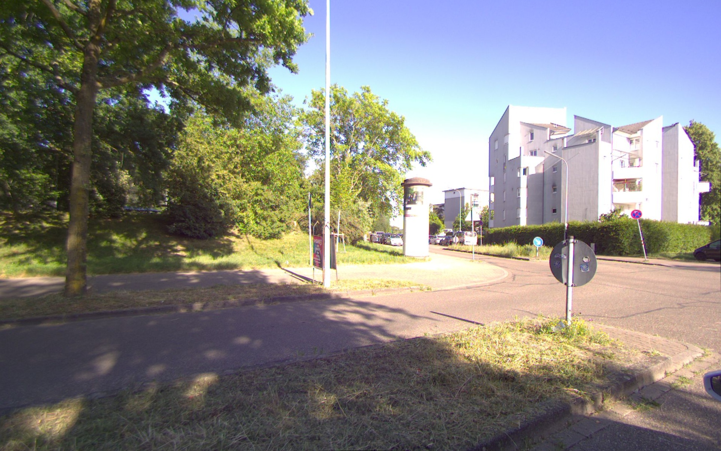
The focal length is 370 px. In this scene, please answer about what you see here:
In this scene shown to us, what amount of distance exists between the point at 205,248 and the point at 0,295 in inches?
350

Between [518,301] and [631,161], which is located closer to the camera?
[518,301]

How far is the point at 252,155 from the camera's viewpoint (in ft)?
67.9

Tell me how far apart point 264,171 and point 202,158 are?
401 centimetres

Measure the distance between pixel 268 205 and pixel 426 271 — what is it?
50.1 feet

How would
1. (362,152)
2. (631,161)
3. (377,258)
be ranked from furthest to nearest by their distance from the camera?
(631,161) > (362,152) > (377,258)

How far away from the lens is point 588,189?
4351 cm

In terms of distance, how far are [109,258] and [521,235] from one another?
127ft

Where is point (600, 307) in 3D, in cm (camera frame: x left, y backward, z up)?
(-487, -760, -157)

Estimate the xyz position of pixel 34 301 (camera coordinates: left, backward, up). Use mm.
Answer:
(6090, -6849, -1299)

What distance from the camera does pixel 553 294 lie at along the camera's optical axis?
9.43 metres

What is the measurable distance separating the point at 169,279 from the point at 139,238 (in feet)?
27.1

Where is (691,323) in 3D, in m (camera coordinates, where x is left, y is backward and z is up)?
(-5.53, -6.22, -1.53)

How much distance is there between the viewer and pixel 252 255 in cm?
1584

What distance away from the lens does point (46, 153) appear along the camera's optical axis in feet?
69.1

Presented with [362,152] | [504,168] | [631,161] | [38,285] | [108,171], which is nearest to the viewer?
[38,285]

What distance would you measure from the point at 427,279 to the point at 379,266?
3.25 m

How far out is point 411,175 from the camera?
758 inches

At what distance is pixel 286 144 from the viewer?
73.2 feet

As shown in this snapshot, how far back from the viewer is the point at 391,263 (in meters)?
16.0

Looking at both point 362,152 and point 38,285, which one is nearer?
point 38,285

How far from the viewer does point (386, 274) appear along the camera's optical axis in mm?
12656

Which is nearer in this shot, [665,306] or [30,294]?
[30,294]
